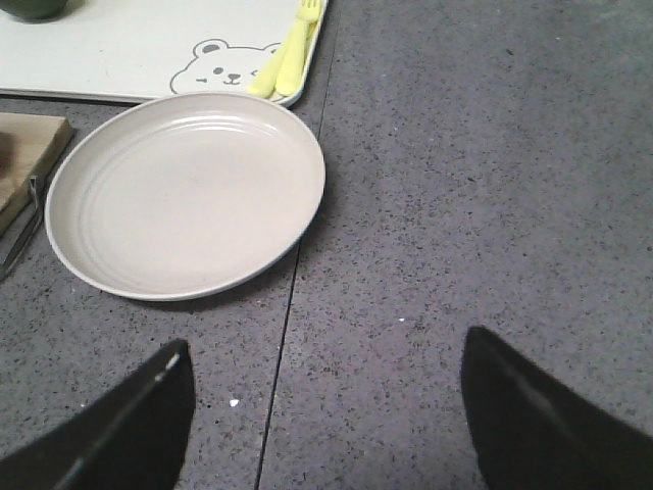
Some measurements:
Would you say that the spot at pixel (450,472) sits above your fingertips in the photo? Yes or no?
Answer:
no
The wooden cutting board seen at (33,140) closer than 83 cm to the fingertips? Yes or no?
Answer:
yes
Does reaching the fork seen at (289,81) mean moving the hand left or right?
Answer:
left
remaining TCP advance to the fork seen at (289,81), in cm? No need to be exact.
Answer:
approximately 37 cm
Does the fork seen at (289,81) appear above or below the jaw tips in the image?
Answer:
above
